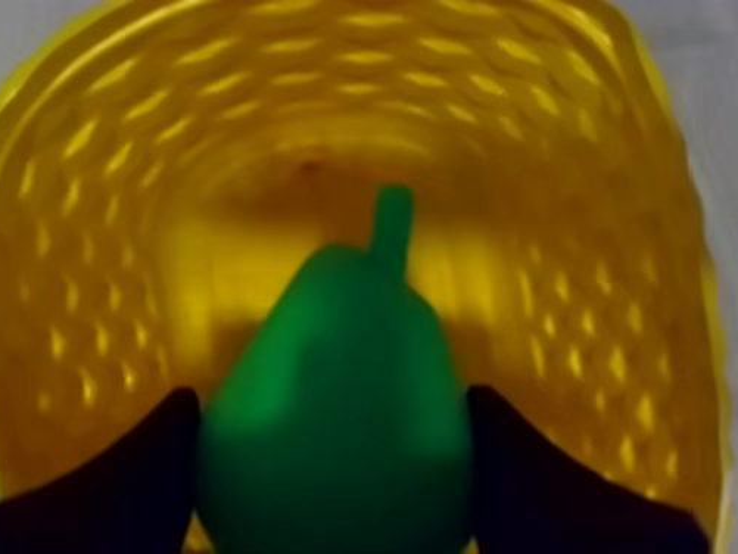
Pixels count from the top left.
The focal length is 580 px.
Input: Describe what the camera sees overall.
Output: A green toy pear with a short stem is in front of the camera, between two dark gripper fingers. Around and behind it is a yellow plastic basket with a pattern of small openings in its sides. A pale surface shows at the upper corners.
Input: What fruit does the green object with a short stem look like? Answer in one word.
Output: Pear
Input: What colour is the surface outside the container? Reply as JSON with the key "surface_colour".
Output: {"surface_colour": "light grey"}
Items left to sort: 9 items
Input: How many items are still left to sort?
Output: There are 9 items left to sort.
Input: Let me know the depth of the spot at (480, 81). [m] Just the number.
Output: 0.180
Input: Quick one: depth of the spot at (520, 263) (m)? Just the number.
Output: 0.208
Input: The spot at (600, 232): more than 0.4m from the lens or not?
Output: No.
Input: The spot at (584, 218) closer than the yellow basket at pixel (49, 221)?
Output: No.
